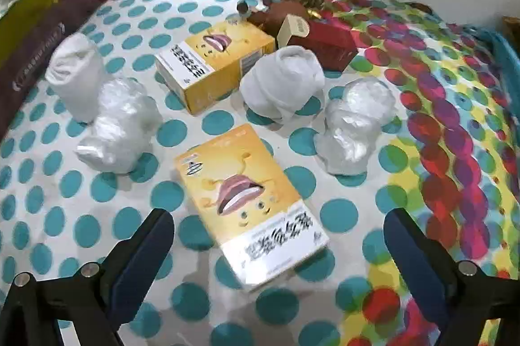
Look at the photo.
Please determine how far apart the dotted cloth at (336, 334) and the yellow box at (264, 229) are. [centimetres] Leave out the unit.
7.9

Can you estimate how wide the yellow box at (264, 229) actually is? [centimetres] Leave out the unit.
5.0

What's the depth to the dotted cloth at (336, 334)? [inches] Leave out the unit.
5.0

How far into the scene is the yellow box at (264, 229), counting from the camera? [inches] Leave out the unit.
5.2

